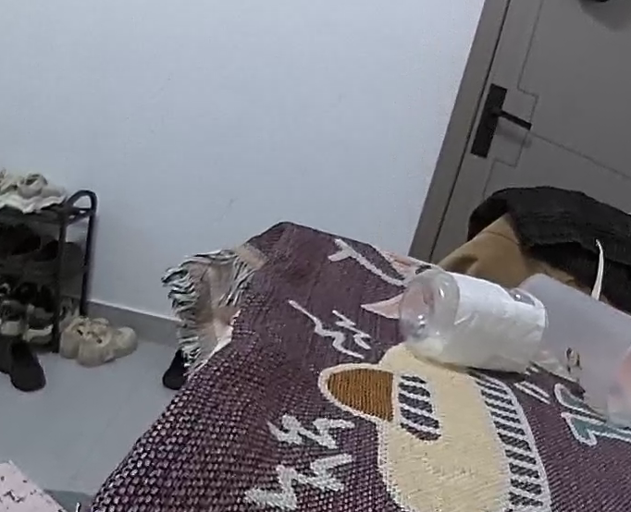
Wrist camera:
<question>Figure out whether the spot at column 303, row 497 or the spot at column 562, row 251 is nearer the camera. Reply in plain English.</question>
<answer>The spot at column 303, row 497 is closest.</answer>
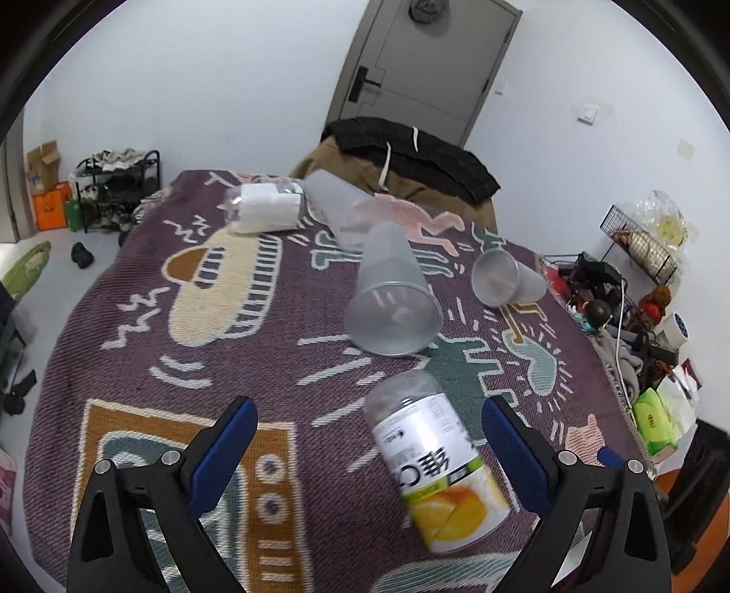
<question>Figure out whether the spot at column 242, row 435 or the spot at column 410, row 77 is nearer the camera. Reply in plain English.</question>
<answer>The spot at column 242, row 435 is closest.</answer>
